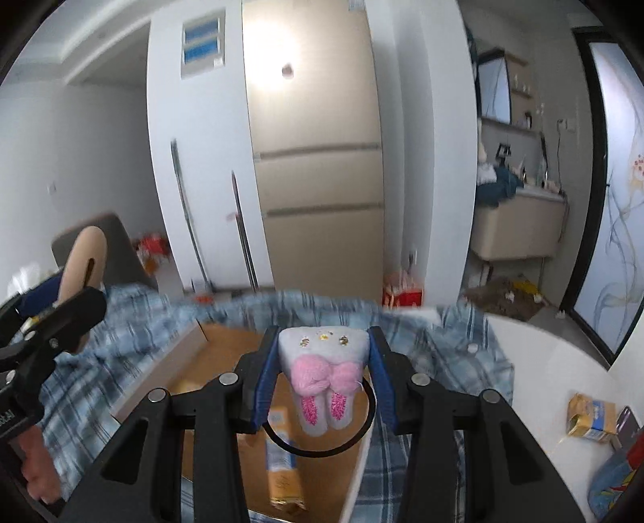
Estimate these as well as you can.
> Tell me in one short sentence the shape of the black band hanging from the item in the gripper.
It is a rounded loop.
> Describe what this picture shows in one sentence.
A black and blue gripper holds a small white and pink animal-shaped item with a black loop over an open box on a plaid cloth, in a room with a fridge, white cabinets and a washbasin area in the background.
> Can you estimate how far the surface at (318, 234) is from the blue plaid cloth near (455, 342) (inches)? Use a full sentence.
Going straight from the blue plaid cloth near (455, 342) to the surface at (318, 234) covers 33.4 in.
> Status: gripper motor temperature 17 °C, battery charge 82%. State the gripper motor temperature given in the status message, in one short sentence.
The gripper motor temperature is 17 °C.
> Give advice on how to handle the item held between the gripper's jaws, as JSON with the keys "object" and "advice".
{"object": "small white and pink animal-shaped item with a black loop", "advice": "Grip it gently from both sides and keep the loop from snagging while lowering it."}
